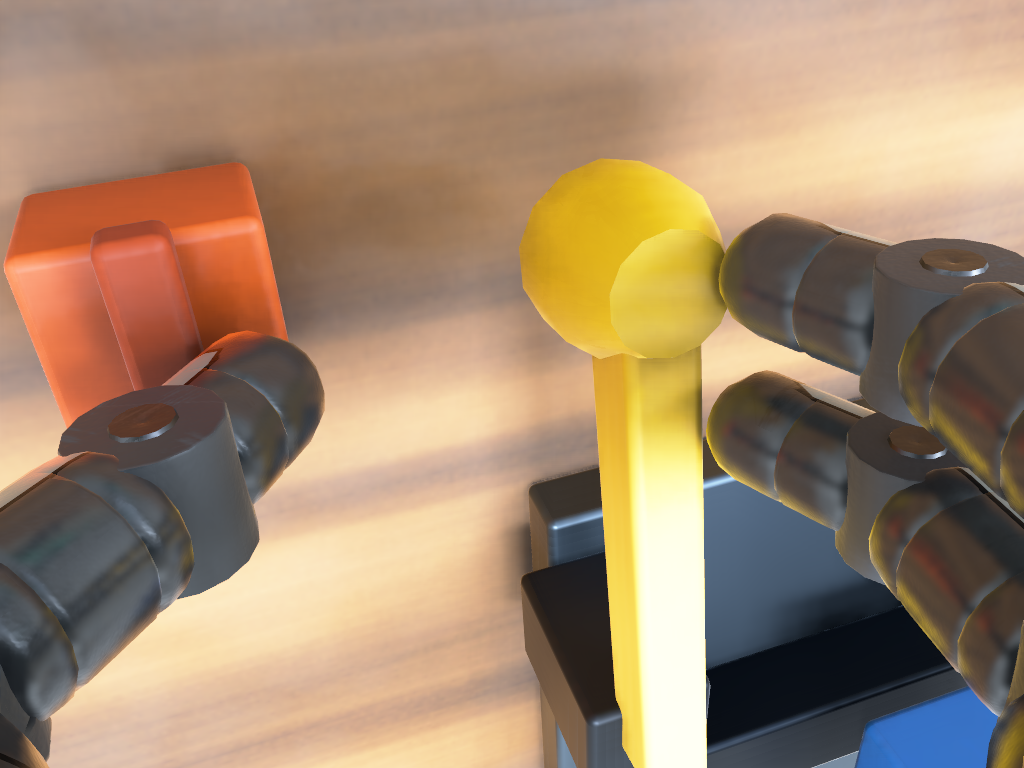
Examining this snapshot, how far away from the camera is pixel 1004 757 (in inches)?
3.08

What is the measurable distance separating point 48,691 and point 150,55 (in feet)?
0.305

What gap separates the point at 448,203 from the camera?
0.540ft

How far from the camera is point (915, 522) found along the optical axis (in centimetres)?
10.3

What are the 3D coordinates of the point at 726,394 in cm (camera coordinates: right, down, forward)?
(3.0, 0.1, 12.9)

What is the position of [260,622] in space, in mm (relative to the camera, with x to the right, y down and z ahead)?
(-55, 52, 202)

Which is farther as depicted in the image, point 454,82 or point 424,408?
point 424,408

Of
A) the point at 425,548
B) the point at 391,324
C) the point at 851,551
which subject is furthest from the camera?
the point at 425,548

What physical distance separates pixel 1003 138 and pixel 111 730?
23.2 cm

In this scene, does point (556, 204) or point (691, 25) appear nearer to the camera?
point (556, 204)

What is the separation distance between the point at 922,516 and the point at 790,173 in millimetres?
100

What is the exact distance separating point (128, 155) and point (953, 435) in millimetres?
122

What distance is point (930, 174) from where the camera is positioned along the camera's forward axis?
19.6 cm

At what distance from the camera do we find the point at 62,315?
0.127 m

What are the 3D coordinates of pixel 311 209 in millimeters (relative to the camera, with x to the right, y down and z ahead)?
(-34, -30, 157)

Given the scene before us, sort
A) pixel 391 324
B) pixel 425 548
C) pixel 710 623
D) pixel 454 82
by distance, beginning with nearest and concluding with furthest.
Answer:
1. pixel 454 82
2. pixel 391 324
3. pixel 425 548
4. pixel 710 623

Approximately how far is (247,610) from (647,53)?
13.8cm

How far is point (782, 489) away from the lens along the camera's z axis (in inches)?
4.77

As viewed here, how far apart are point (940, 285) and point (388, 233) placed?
0.096 meters

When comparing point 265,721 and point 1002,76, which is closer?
point 1002,76

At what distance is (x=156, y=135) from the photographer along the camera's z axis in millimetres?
143

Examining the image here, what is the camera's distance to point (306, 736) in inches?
8.90

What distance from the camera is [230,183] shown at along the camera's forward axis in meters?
0.140
